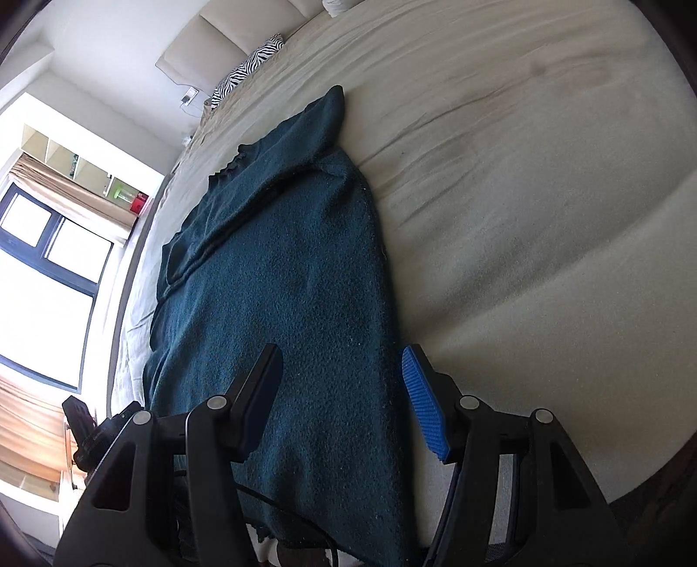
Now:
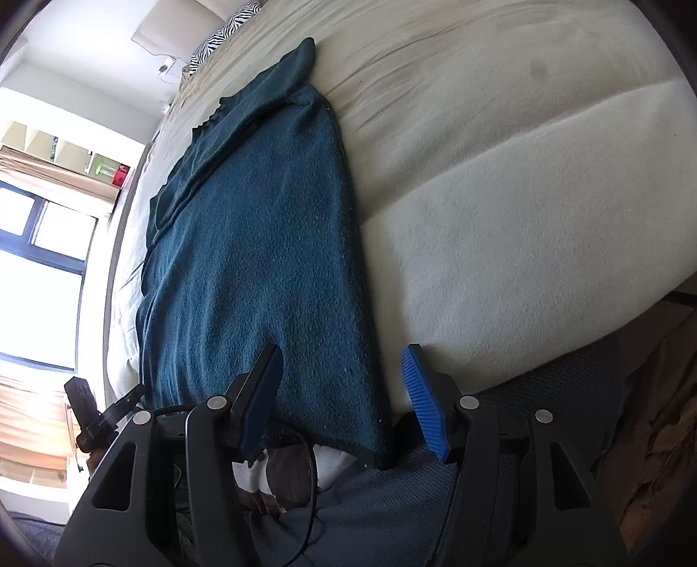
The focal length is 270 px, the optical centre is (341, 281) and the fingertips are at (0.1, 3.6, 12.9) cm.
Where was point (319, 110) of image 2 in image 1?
[353, 189]
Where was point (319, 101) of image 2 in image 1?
[353, 177]
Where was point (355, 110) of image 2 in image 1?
[397, 194]
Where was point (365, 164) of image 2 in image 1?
[412, 278]
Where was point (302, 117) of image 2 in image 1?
[332, 195]
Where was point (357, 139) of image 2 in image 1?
[402, 239]
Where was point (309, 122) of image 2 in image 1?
[342, 203]
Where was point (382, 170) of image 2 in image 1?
[434, 292]
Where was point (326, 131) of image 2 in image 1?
[364, 222]
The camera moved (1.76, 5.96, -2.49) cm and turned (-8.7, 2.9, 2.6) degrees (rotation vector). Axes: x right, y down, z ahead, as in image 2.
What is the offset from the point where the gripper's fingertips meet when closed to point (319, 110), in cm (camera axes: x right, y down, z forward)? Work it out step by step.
Match in image 1: (353, 189)
Lens distortion: too large to triangulate
Estimated depth ≈ 22.7 cm
Right of the camera ≈ -2.2 cm
Down from the camera ≈ -16.8 cm
Offset = (right, down, depth) − fingertips = (-2.2, -16.8, 22.7) − (0.1, 3.6, 12.9) = (-2.3, -20.4, 9.8) cm
Between the fingers? no
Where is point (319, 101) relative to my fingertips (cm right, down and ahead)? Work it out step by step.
Match in image 1: (353, 177)
Lens distortion: too large to triangulate
Estimated depth ≈ 22.8 cm
Right of the camera ≈ -2.2 cm
Down from the camera ≈ -18.1 cm
Offset = (right, down, depth) − fingertips = (-2.2, -18.1, 22.8) − (0.1, 3.6, 12.9) = (-2.3, -21.7, 9.9) cm
Between the fingers? no
